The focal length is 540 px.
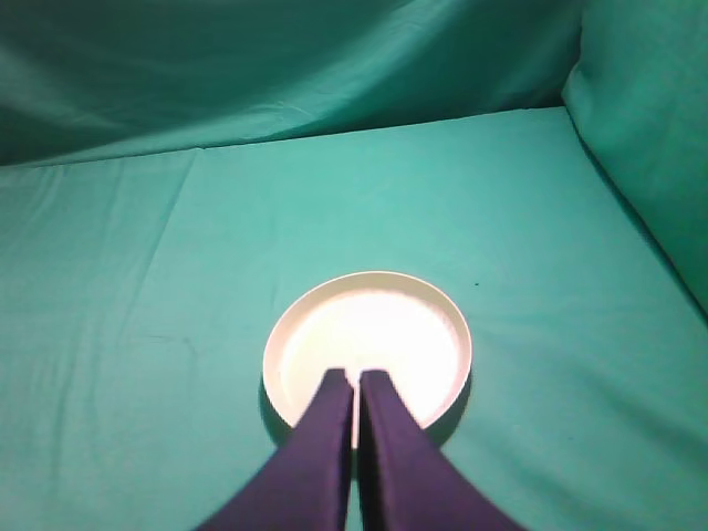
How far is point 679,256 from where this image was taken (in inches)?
19.59

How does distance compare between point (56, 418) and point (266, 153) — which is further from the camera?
point (266, 153)

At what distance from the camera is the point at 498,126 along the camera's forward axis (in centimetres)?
73.5

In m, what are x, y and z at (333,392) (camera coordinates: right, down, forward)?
(-0.004, 0.027, 0.100)

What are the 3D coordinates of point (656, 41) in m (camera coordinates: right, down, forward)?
(0.270, -0.184, 0.493)

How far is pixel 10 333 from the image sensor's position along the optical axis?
59.5 centimetres

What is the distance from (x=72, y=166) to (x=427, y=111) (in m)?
0.558

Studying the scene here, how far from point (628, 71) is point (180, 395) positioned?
1.763 ft

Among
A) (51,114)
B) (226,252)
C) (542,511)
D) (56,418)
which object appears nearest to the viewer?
(542,511)

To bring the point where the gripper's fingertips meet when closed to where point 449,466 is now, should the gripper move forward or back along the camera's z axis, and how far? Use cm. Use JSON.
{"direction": "back", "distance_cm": 4.3}

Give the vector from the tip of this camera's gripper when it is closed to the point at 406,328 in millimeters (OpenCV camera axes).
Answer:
(48, 52, 389)

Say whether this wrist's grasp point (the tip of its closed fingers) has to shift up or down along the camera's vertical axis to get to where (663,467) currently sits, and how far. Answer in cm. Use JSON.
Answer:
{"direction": "down", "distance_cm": 13.2}

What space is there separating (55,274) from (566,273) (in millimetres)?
583

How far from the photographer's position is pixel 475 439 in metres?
0.425

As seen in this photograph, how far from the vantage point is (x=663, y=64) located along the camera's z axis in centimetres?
48.6

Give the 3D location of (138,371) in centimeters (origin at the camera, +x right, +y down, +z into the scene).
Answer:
(-21.0, 12.1, 52.7)

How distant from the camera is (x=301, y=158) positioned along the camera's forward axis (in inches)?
29.98

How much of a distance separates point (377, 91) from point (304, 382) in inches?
17.77

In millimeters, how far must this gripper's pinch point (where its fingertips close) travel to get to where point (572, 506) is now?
336

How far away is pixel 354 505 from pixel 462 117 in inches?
29.56

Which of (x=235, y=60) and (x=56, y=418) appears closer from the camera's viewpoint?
(x=56, y=418)

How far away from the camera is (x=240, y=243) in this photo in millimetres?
649

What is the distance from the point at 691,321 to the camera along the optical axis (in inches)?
18.48

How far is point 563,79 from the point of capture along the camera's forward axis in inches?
29.40

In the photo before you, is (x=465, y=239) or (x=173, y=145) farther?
(x=173, y=145)

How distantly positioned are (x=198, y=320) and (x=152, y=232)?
0.185 meters

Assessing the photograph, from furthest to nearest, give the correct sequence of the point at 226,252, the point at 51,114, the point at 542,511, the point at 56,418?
the point at 51,114 → the point at 226,252 → the point at 56,418 → the point at 542,511
